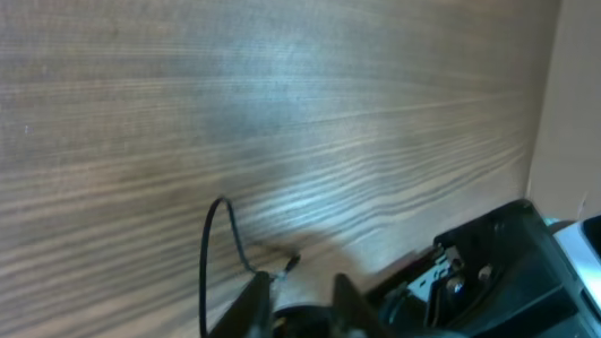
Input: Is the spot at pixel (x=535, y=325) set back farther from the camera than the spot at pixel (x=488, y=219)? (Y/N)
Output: N.
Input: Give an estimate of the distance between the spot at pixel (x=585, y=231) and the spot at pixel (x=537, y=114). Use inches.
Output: roughly 26.9 inches
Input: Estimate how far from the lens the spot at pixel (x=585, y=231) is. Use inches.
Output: Around 6.8 inches.
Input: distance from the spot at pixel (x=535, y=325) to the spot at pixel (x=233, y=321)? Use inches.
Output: Looks like 6.3 inches.
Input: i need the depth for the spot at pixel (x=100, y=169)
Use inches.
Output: Close to 8.7 inches.
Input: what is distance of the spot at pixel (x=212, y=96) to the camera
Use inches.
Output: Its depth is about 10.2 inches.
